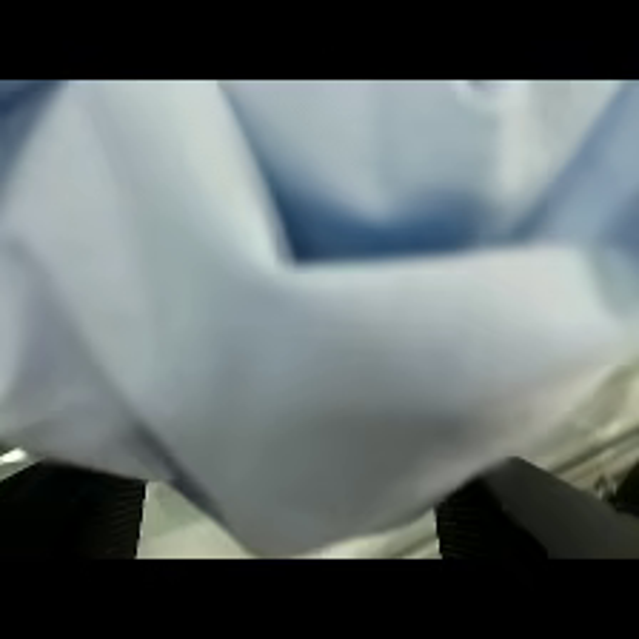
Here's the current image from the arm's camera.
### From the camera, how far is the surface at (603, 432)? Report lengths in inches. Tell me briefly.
Estimated at 19.2 inches.

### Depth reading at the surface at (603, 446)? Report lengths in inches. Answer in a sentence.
It's about 19.7 inches away.

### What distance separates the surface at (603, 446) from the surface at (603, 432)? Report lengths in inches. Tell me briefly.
About 0.8 inches, straight-line.

